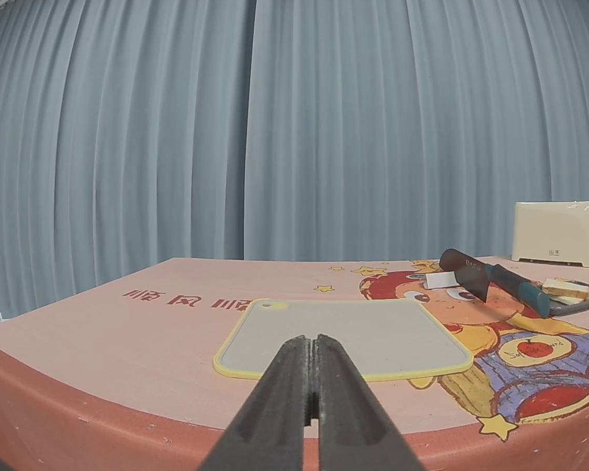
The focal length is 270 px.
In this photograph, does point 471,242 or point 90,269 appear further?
point 90,269

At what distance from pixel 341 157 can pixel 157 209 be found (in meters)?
0.910

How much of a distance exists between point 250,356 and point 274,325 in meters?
0.072

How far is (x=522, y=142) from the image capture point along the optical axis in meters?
1.068

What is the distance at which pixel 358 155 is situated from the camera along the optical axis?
1.148 metres

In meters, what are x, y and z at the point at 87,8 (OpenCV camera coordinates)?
(-1.407, -1.461, 1.150)

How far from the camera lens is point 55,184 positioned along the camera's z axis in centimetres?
127.7

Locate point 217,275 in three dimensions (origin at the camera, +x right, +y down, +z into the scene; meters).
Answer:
(-0.165, 0.089, 0.575)

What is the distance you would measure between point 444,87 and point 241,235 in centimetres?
120.6

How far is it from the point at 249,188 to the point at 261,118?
0.324m

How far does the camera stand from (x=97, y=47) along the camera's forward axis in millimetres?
1168

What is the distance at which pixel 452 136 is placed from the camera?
110.6 centimetres

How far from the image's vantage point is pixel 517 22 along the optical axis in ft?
3.169

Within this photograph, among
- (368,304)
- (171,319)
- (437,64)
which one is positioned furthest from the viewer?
(437,64)

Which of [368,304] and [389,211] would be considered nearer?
[368,304]

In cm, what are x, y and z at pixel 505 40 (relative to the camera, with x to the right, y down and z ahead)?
(115.1, -102.5, 98.8)

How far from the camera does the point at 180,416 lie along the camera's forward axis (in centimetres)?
17.4

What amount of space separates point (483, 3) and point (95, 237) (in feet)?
8.275

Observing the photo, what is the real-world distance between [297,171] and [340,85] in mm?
448

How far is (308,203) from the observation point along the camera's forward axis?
47.50 inches

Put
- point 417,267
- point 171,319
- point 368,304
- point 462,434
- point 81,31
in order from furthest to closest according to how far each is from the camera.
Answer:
point 81,31 → point 417,267 → point 368,304 → point 171,319 → point 462,434

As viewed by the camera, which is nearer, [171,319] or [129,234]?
[171,319]

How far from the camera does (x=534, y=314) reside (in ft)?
0.962
